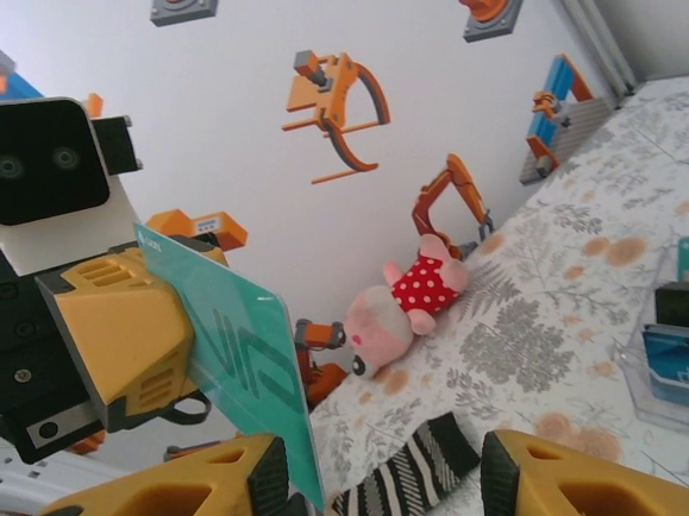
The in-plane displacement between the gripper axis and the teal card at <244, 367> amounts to 3 centimetres left and 1 centimetre up.
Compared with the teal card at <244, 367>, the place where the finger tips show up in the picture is lower.
